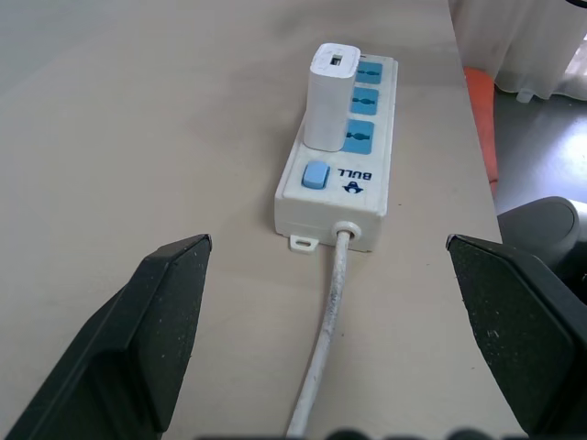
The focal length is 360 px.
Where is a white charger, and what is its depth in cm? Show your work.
Position in the image: (330, 96)
Edge pixels: (318, 150), (338, 44)
Size in the image = sqrt((338 - 318)^2 + (150 - 44)^2) = 108 px
Real size: about 5.5 cm
Distance from the camera = focal length * real size / size in the image = 360 * 5.5 / 108 = 18.3 cm
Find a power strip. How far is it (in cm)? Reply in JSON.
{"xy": [348, 174], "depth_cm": 19.5}
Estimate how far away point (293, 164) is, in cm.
20.0
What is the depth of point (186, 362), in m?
0.082
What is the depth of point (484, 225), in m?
0.221
